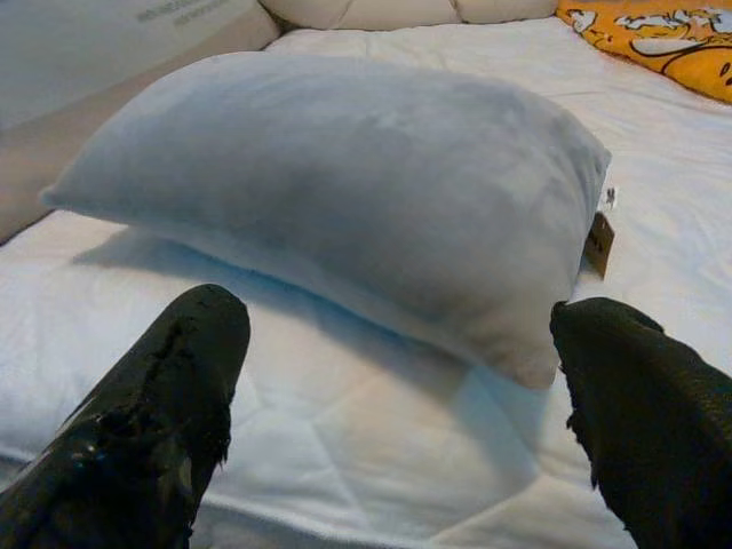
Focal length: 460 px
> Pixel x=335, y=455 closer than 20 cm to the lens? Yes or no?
No
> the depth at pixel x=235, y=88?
Roughly 33.2 cm
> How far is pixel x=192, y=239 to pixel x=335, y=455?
Roughly 19.0 cm
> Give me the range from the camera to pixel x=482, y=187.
Roughly 25.6 cm
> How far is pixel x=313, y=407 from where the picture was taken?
Roughly 31.0 cm
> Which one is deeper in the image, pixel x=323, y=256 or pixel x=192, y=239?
Pixel x=192, y=239
